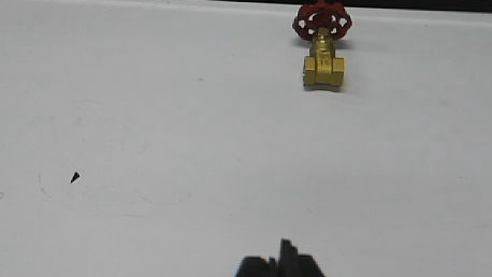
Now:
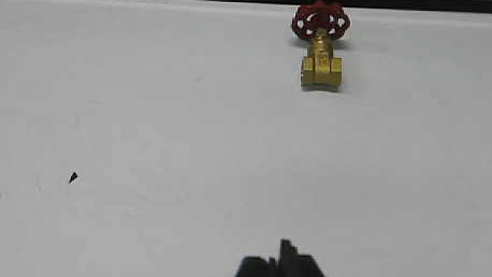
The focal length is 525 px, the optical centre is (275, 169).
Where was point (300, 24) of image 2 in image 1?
[301, 23]
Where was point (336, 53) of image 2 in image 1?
[338, 52]
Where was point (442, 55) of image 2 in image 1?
[444, 54]
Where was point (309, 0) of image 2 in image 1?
[311, 0]
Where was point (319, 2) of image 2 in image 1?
[321, 2]
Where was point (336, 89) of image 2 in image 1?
[339, 89]
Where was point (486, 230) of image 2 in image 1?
[489, 230]
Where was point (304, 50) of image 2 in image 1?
[306, 50]
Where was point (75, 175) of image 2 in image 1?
[77, 175]
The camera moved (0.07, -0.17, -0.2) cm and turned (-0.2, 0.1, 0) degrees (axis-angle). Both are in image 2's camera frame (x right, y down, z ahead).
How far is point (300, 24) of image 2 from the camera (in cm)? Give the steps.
Match in image 1: (301, 23)
Lens distortion: small
With the camera's turn undone = (301, 23) rotated by (0.2, -0.1, 0) degrees = (300, 21)
Disparity in y = 21 − 24 = -3 px, too small to triangulate
Depth ≈ 48.4 cm
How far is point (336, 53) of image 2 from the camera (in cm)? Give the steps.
Match in image 1: (338, 52)
Lens distortion: small
With the camera's turn undone = (338, 52) rotated by (0.2, -0.1, 0) degrees = (337, 50)
Disparity in y = 50 − 53 = -3 px, too small to triangulate
Depth ≈ 49.3 cm
